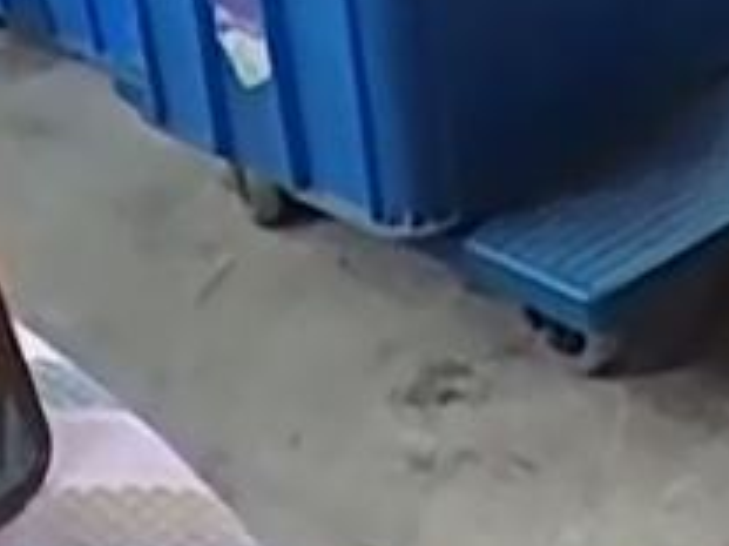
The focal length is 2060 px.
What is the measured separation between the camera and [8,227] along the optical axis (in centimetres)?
205.9

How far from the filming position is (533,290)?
1754 mm

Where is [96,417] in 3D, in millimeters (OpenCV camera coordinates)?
(-62, 33, 476)

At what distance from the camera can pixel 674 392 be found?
1816 mm

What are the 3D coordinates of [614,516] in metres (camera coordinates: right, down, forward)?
(0.205, 0.199, 1.693)

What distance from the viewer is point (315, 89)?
1769 mm

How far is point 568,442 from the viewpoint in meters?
1.798

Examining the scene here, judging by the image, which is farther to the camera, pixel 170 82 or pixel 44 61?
pixel 44 61

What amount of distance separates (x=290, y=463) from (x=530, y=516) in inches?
9.26

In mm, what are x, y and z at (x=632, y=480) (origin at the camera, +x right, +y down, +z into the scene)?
(224, 173, 1728)

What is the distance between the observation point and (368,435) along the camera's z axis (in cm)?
186.3

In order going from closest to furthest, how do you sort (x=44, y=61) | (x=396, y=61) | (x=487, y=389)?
(x=396, y=61) < (x=487, y=389) < (x=44, y=61)

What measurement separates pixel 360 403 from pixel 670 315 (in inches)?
11.71

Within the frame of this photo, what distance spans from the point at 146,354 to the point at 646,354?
477 mm

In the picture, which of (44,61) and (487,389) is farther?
(44,61)

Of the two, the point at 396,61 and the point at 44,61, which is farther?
the point at 44,61

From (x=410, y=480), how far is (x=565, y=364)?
19.1 centimetres

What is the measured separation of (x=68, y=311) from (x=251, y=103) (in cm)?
29.6

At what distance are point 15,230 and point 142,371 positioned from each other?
215 millimetres

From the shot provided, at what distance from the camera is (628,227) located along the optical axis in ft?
6.177

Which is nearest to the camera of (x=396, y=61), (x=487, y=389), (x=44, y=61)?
(x=396, y=61)

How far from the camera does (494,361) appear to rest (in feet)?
6.249

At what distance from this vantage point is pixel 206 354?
6.446 ft
